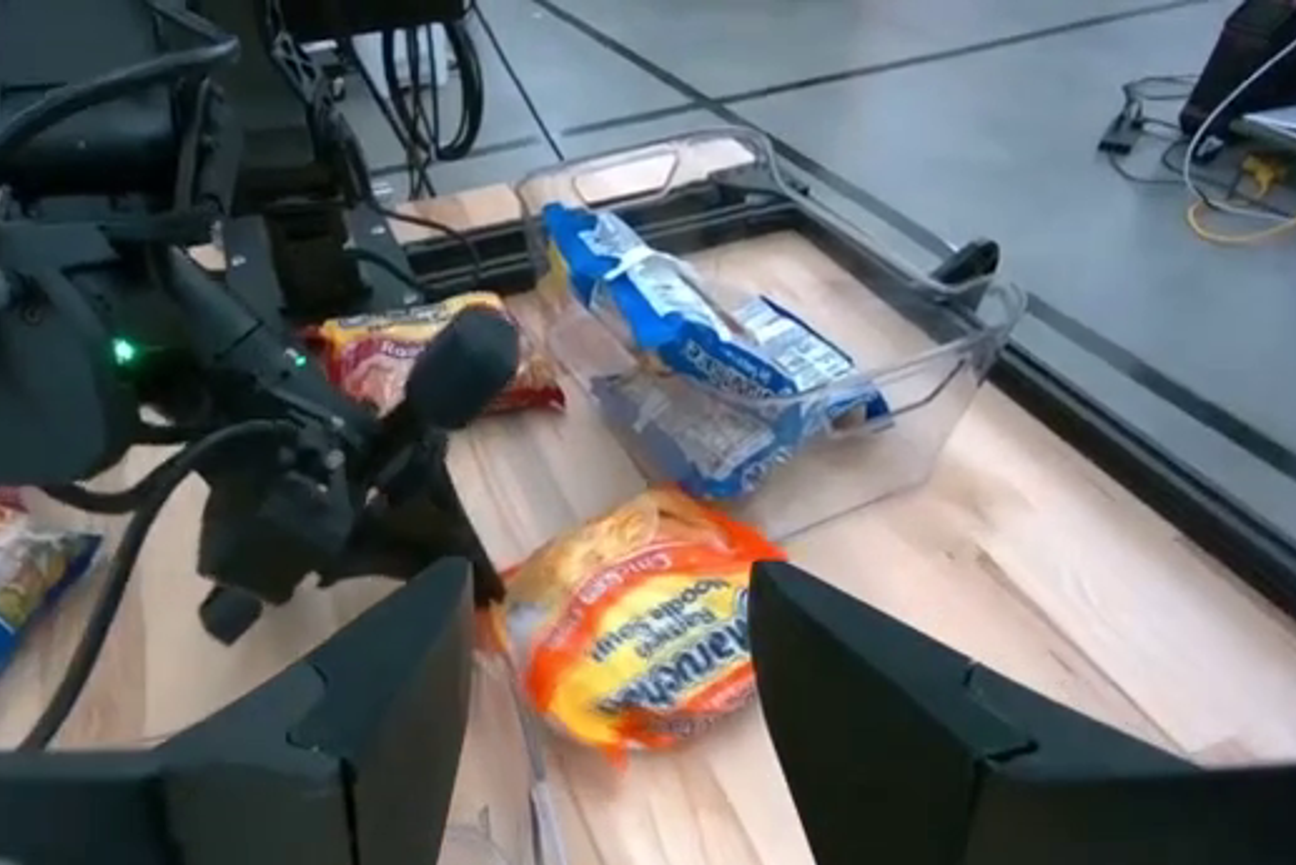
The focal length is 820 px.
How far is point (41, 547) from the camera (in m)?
0.381
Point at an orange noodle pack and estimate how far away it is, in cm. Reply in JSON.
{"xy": [622, 613], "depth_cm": 32.6}
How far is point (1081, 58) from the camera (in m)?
3.285
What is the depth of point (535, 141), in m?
2.875
